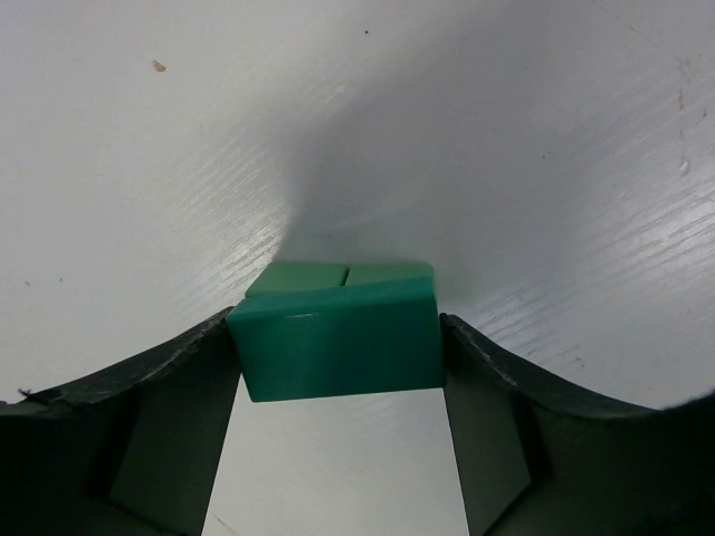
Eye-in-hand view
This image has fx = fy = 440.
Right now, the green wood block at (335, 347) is 1 inch from the gripper tips.
